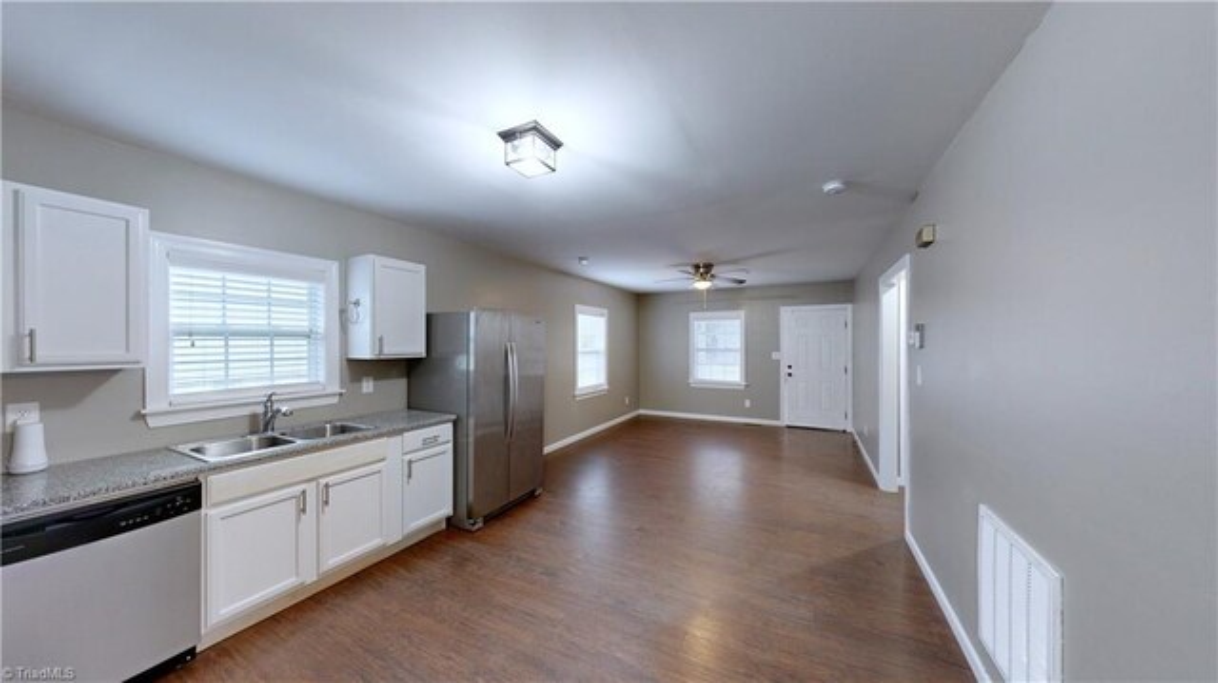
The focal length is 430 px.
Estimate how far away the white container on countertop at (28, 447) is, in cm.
184.3
